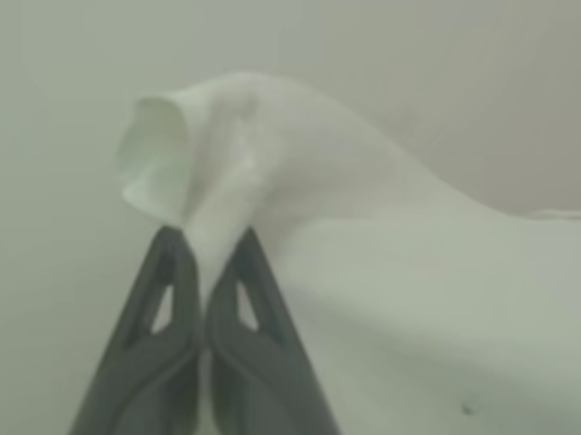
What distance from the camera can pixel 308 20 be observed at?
0.27m

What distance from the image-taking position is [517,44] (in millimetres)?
279

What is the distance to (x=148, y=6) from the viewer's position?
0.26 meters

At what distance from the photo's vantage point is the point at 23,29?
0.26m

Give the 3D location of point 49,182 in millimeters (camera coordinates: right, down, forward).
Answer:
(-101, -15, 284)

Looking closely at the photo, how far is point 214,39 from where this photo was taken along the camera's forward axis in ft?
0.88

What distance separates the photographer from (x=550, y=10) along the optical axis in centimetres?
27.6

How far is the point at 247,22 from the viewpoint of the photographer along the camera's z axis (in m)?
0.27

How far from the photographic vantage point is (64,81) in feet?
0.89

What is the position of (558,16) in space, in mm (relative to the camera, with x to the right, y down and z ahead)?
(103, -78, 277)

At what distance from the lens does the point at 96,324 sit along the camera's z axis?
309 millimetres

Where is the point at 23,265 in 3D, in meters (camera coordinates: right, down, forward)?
(-0.117, 0.021, 0.297)
